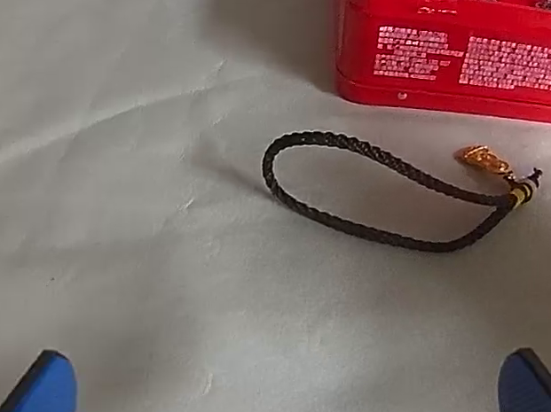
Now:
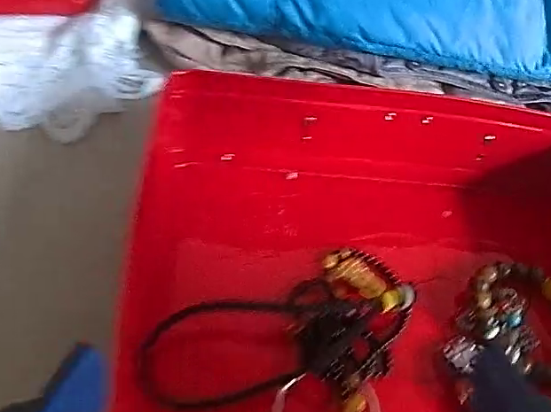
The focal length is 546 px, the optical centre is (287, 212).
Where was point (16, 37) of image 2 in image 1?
out of view
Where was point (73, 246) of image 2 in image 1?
out of view
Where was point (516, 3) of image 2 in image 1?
out of view
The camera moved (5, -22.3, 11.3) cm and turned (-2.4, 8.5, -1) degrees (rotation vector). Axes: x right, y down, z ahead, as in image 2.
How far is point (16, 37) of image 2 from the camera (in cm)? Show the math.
Same point in image 1: out of view, so can't triangulate
Estimated depth ≈ 31.1 cm
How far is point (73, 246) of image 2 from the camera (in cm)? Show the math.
Same point in image 1: out of view, so can't triangulate
Estimated depth ≈ 25.7 cm
